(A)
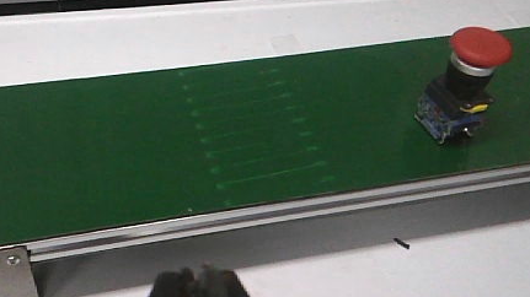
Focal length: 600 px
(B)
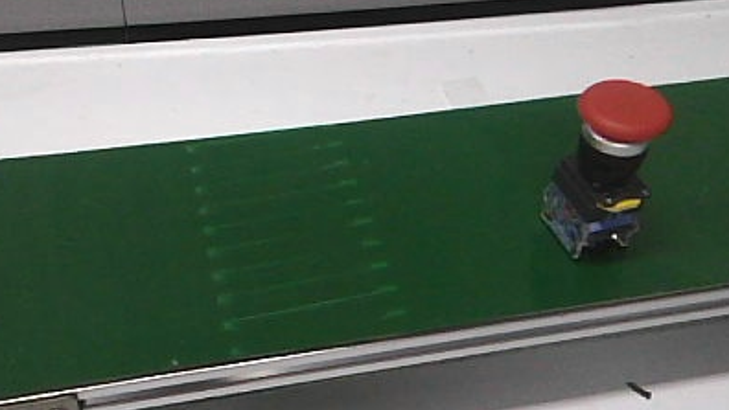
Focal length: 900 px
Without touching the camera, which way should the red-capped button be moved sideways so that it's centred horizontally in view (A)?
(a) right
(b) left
b
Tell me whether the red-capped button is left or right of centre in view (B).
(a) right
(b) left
a
